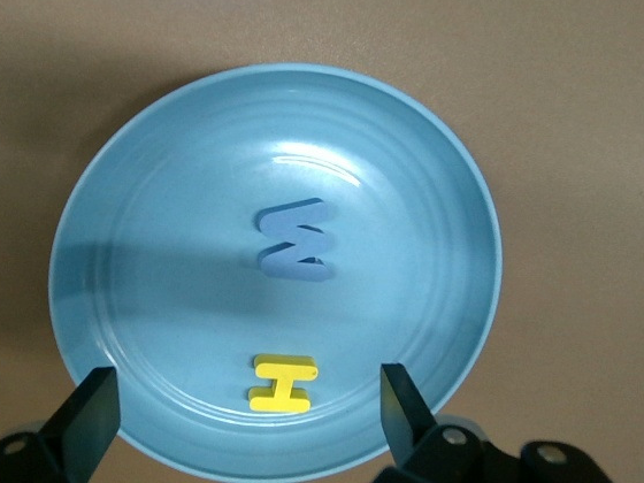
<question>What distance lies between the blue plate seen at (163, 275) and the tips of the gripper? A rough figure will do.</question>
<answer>65 millimeters</answer>
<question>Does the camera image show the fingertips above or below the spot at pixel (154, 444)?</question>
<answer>above</answer>
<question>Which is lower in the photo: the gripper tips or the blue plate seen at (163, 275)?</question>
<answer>the gripper tips</answer>
